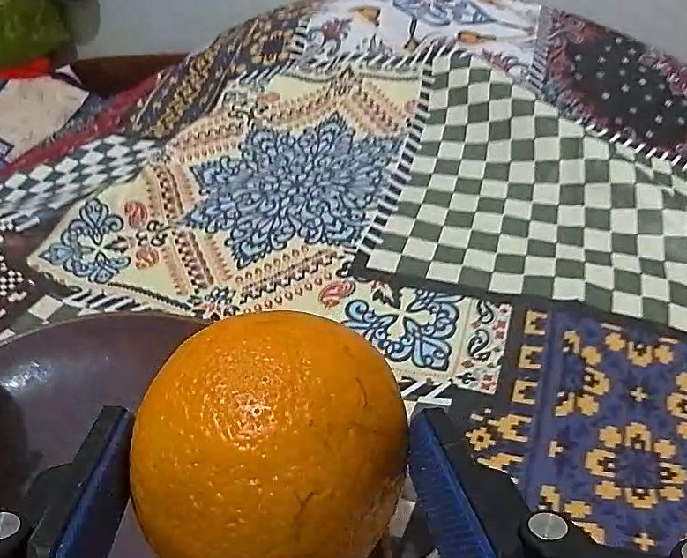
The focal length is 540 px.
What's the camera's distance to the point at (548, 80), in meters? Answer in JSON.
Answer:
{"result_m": 0.370}
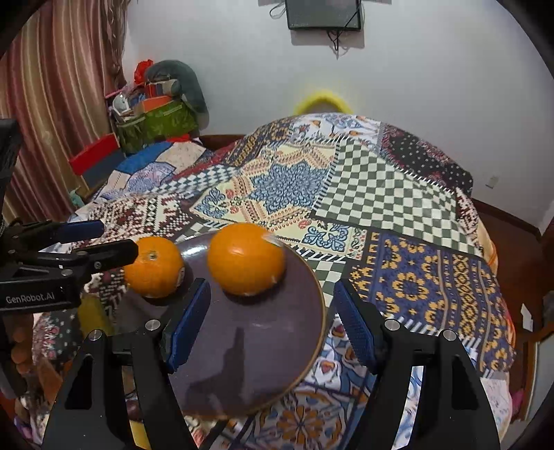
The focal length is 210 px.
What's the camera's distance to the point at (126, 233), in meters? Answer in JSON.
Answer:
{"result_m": 0.251}
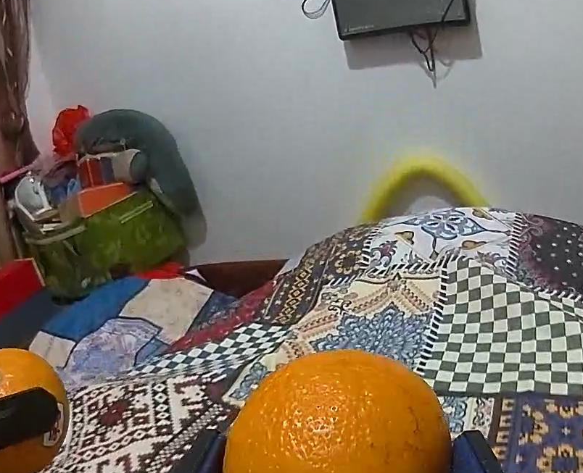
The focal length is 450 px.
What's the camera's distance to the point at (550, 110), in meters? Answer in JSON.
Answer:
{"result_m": 1.134}
